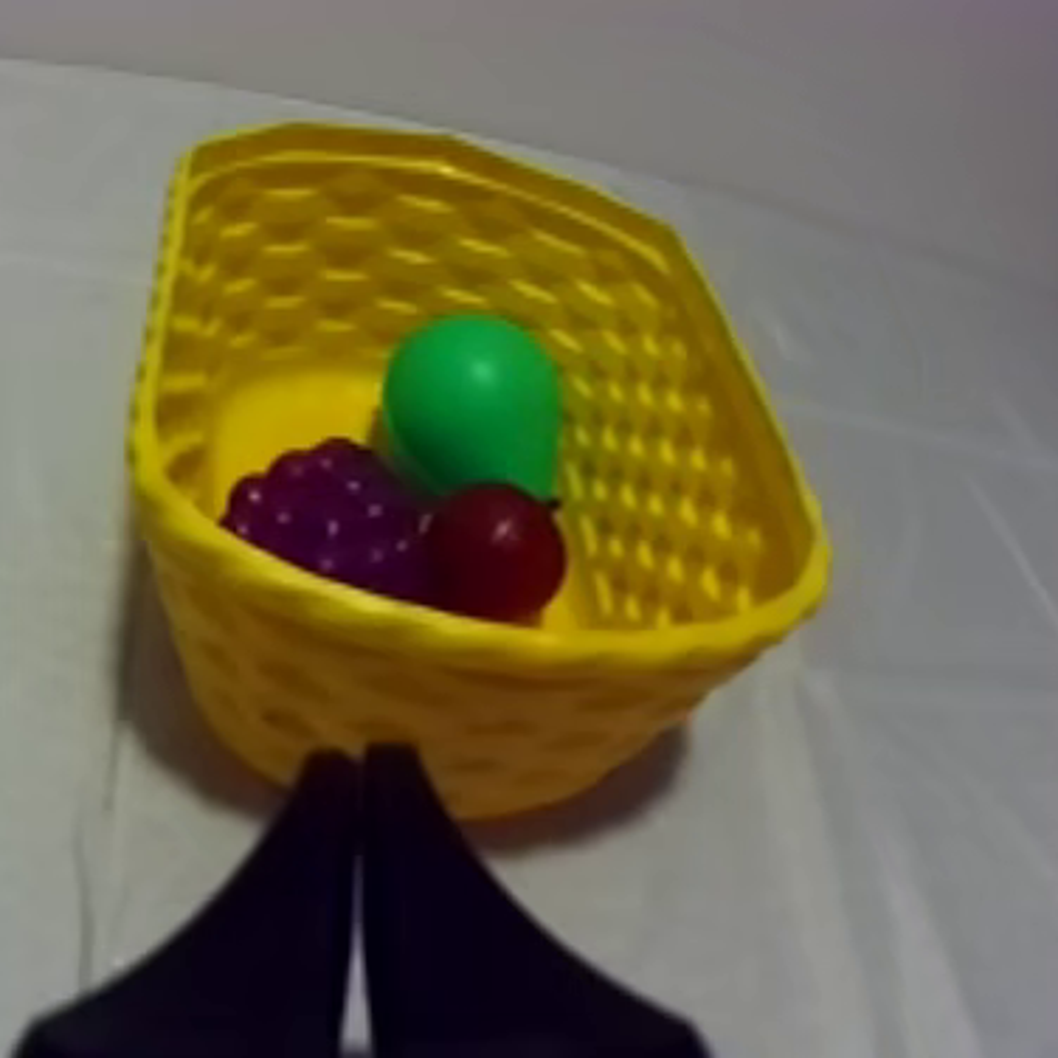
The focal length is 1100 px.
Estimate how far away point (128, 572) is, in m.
0.344
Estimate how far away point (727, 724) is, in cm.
36.1
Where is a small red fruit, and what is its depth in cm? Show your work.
Position in the image: (493, 538)
Edges: (426, 552), (564, 552)
Size in the image = 564 - 426 = 138 px
Physical size ~ 4.4 cm
Depth = focal length * physical size / size in the image = 1100 * 4.4 / 138 = 35.1 cm
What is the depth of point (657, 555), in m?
0.352
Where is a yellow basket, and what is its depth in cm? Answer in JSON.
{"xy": [355, 232], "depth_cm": 39.2}
